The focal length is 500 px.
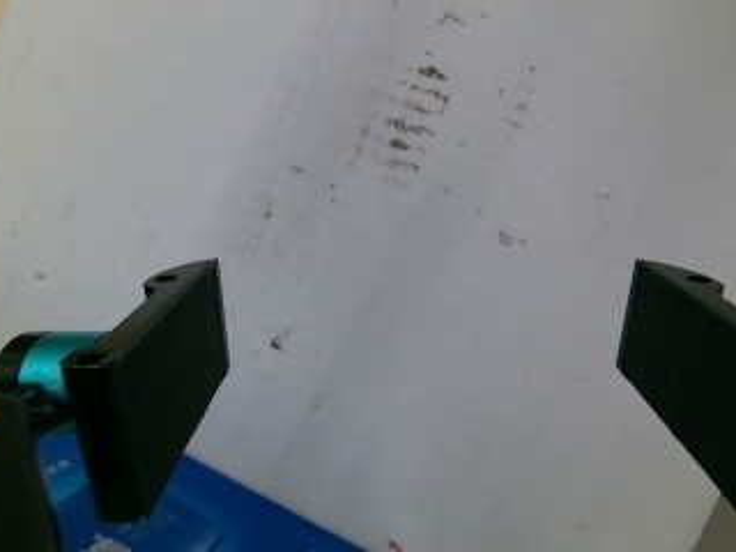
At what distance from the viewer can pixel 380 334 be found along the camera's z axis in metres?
0.29

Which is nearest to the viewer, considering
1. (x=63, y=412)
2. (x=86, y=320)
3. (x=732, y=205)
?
(x=63, y=412)

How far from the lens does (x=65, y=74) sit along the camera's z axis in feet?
1.02

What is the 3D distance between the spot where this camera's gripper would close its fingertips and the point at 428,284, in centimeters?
17.2

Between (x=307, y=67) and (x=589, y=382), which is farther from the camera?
(x=307, y=67)

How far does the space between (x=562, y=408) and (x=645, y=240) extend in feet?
0.34

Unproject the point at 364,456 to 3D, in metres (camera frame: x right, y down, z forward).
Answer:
(-0.002, 0.104, 0.287)

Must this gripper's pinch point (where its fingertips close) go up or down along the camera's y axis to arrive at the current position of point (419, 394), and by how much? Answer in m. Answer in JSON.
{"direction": "down", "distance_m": 0.060}

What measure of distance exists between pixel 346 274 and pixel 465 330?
75 mm

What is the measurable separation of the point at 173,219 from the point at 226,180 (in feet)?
0.13

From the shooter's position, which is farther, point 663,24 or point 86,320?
point 86,320

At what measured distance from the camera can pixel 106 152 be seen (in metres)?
0.31

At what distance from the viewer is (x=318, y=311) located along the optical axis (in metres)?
0.29

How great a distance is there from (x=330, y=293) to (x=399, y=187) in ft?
0.24

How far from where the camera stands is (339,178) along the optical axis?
0.29m

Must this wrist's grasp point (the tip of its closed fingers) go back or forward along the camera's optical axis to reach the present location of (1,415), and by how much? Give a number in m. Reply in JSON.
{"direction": "back", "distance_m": 0.050}

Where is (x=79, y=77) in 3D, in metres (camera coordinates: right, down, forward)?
(-0.178, -0.123, 0.311)

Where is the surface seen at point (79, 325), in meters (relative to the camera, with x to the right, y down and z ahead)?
(-0.177, 0.030, 0.308)

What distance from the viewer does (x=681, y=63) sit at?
0.27 m

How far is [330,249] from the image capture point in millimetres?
291

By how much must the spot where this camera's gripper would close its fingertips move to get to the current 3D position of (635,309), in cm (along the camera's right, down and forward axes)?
(4.5, 0.0, -0.7)

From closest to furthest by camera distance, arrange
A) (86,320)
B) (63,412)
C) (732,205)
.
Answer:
(63,412) < (732,205) < (86,320)

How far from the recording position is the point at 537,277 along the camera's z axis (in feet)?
0.91

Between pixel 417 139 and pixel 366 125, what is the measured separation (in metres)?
0.03

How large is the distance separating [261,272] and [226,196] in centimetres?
5.0

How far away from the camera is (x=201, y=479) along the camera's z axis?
0.956ft

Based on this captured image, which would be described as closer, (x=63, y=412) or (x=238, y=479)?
(x=63, y=412)
